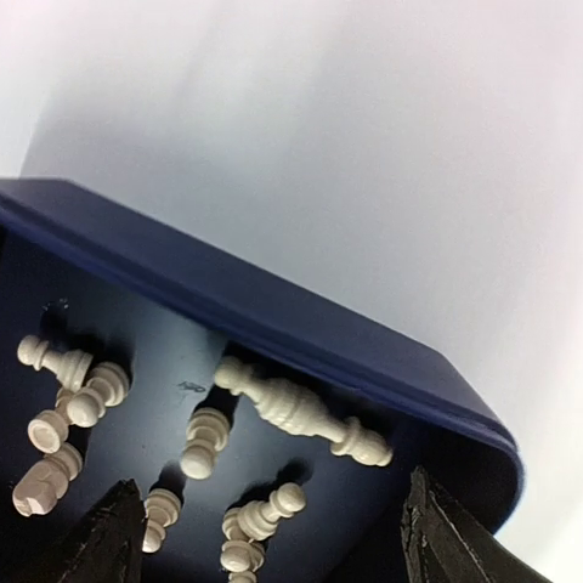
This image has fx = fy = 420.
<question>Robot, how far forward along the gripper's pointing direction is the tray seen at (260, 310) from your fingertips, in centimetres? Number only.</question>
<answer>2.2</answer>
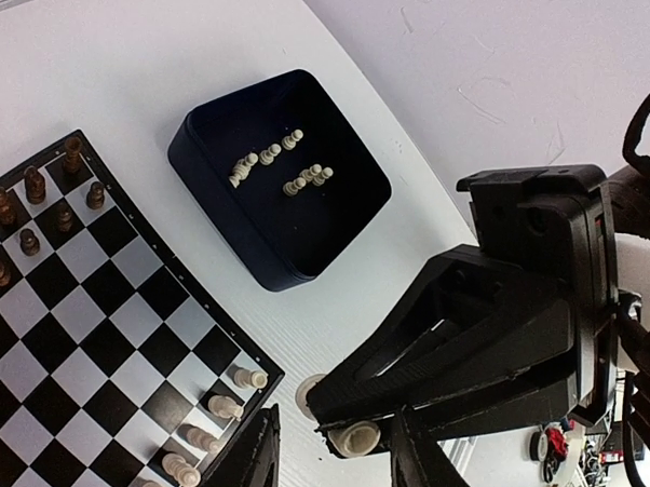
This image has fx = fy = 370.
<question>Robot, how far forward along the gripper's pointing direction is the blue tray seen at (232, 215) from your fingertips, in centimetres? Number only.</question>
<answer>22.0</answer>
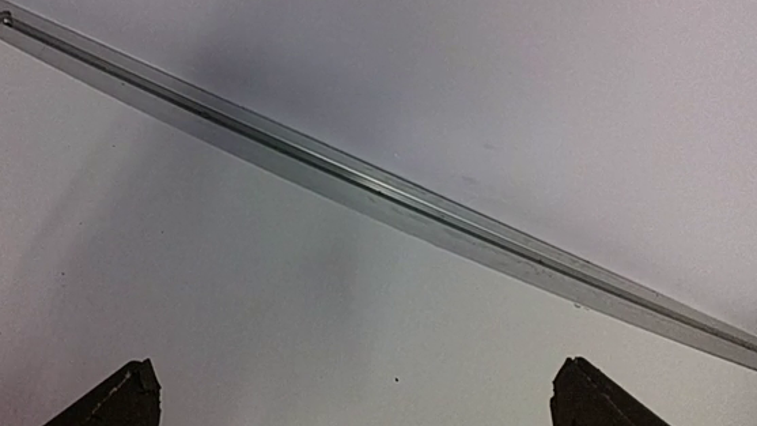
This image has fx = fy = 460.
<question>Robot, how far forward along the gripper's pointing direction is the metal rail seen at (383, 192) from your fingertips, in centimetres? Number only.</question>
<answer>19.8</answer>
